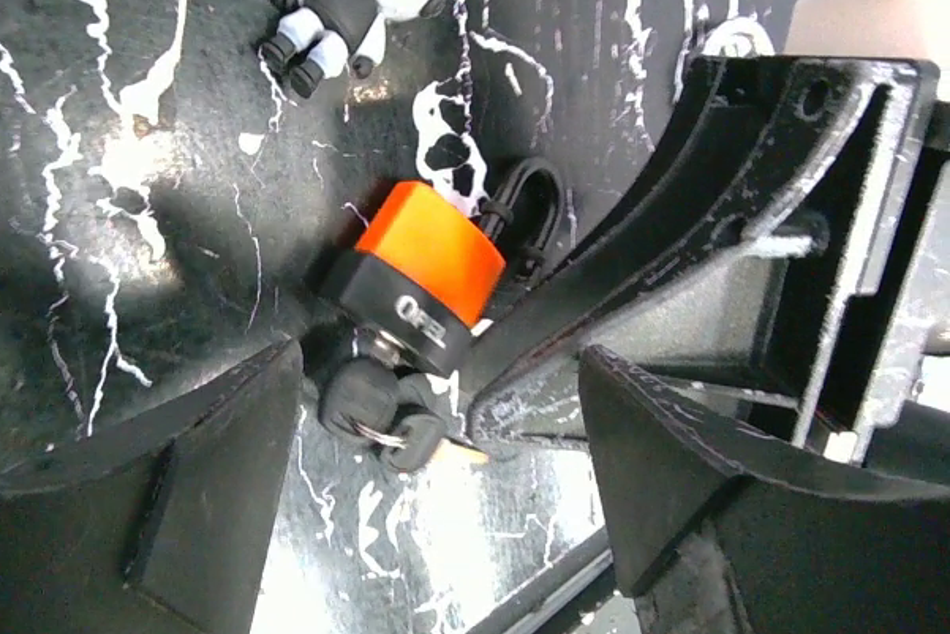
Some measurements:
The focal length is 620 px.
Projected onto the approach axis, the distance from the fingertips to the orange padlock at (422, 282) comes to 26 millimeters.
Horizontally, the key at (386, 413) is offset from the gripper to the left.
